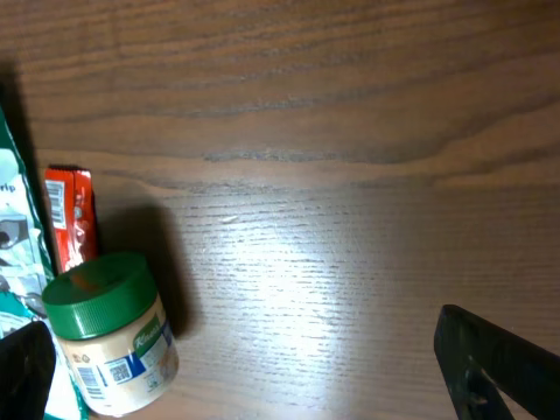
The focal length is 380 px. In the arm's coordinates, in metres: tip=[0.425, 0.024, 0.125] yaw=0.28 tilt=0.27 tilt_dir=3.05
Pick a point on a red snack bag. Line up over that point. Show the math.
Red snack bag: at (68, 181)
Going straight down, the gripper lands at: (293, 195)
Gap right in the image ≈ -0.149 m
Gap up in the image ≈ -0.001 m
Image right, in the arm's axes = (cos(yaw), sin(yaw)) = (cos(0.28), sin(0.28)) = (0.961, 0.276)
Image up, in the arm's axes = (-sin(yaw), cos(yaw)) = (-0.276, 0.961)
Move = gap right × image right + gap up × image up = -0.149 × (0.961, 0.276) + (-0.001) × (-0.276, 0.961) = (-0.143, -0.042) m
Goal = tip + move = (0.425, 0.024) + (-0.143, -0.042) = (0.282, -0.018) m
Length of the move = √((-0.143)² + (-0.042)²) = 0.149 m
Already lined up (within 0.02 m)? 0.149 ≥ 0.02, so no
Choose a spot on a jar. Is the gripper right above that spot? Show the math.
Jar: at (102, 299)
Going straight down, the gripper lands at: (293, 195)
Gap right in the image ≈ -0.097 m
Gap up in the image ≈ -0.053 m
Image right, in the arm's axes = (cos(yaw), sin(yaw)) = (cos(0.28), sin(0.28)) = (0.961, 0.276)
Image up, in the arm's axes = (-sin(yaw), cos(yaw)) = (-0.276, 0.961)
Move = gap right × image right + gap up × image up = -0.097 × (0.961, 0.276) + (-0.053) × (-0.276, 0.961) = (-0.079, -0.078) m
Goal = tip + move = (0.425, 0.024) + (-0.079, -0.078) = (0.346, -0.054) m
Length of the move = √((-0.079)² + (-0.078)²) = 0.111 m
Lined up (within 0.02 m)? 0.111 ≥ 0.02, so no
